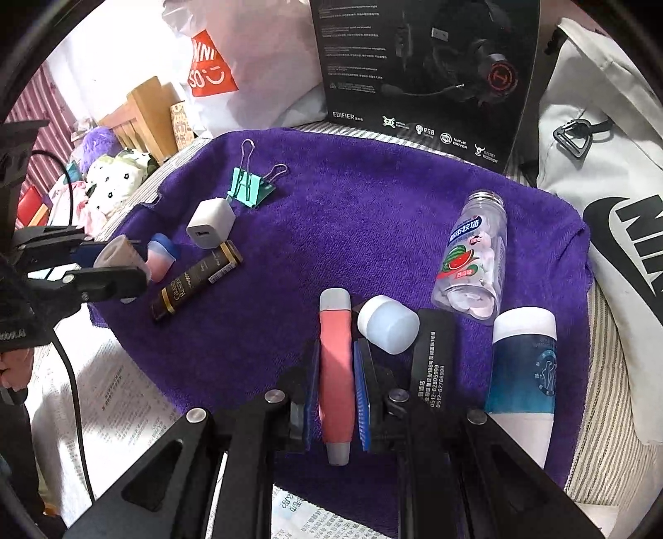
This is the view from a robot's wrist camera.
The photo places the deep purple towel at pixel (352, 216) at a depth of 6.9 inches.
The estimated depth of the blue-and-white tube at pixel (523, 369) from the camera is 3.2 inches.
Measured point to point, the deep purple towel at pixel (352, 216) and the blue-and-white tube at pixel (523, 369) are 5.6 inches apart.
With the surface at (215, 232) set to zero depth, the surface at (417, 138) sits at 2.4 inches.
The additional distance from the camera to the surface at (440, 162), beyond the surface at (320, 459), is 2.2 inches.
